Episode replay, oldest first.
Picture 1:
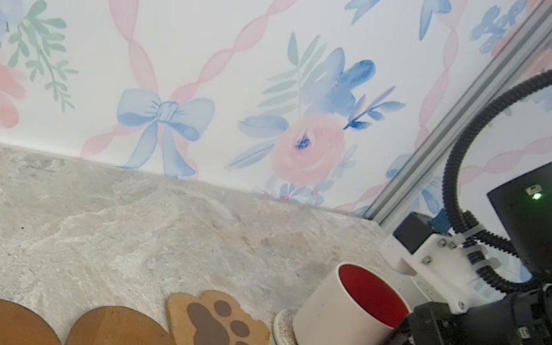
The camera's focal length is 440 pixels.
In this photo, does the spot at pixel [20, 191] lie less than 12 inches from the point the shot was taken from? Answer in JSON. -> {"result": false}
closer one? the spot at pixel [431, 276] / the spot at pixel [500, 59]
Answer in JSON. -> {"result": "spot at pixel [431, 276]"}
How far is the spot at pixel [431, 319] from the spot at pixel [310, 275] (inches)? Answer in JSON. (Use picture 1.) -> {"result_in": 10.2}
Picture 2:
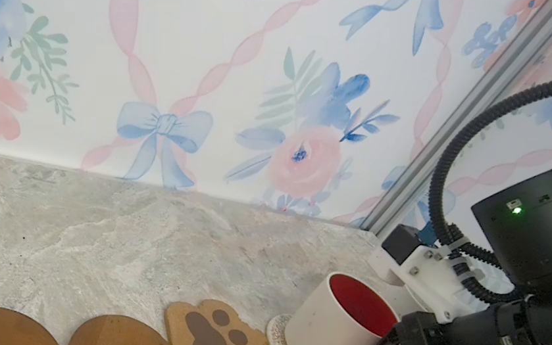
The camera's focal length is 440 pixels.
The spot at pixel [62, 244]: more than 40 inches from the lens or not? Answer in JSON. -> {"result": false}
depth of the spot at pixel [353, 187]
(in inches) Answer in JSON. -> {"result_in": 35.4}
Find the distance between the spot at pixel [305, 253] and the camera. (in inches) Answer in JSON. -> {"result_in": 27.9}
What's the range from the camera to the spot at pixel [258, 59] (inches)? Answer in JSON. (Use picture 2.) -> {"result_in": 25.6}
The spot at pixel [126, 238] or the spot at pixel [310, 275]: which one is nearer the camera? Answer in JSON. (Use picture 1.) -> {"result": "spot at pixel [126, 238]"}
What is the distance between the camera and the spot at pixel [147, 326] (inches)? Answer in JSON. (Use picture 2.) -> {"result_in": 15.2}
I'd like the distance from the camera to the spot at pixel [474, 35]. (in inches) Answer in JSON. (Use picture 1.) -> {"result_in": 32.8}
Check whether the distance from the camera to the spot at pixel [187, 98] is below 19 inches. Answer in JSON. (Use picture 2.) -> {"result": false}
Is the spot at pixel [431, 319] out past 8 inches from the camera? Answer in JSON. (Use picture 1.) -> {"result": true}
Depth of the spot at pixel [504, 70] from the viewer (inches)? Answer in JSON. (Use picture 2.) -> {"result_in": 34.5}
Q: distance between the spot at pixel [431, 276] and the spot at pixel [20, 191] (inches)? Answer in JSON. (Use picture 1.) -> {"result_in": 15.8}
